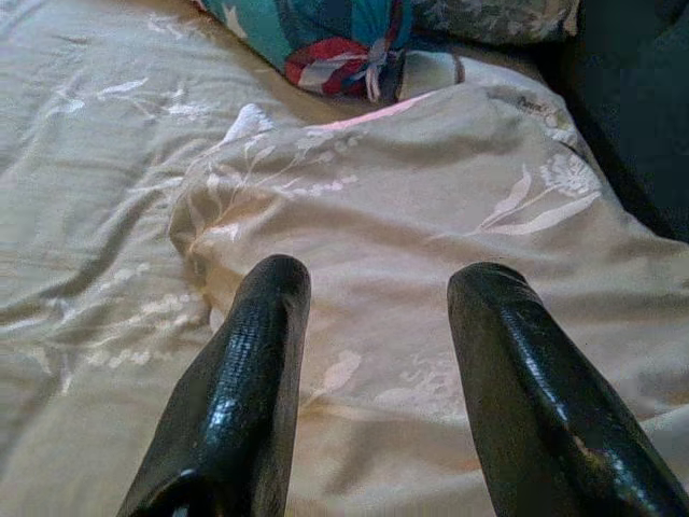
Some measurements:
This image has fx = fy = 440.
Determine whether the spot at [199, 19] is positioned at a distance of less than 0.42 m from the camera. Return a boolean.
False
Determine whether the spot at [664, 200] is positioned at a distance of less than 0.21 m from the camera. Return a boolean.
False
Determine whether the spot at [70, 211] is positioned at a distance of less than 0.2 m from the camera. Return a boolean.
False
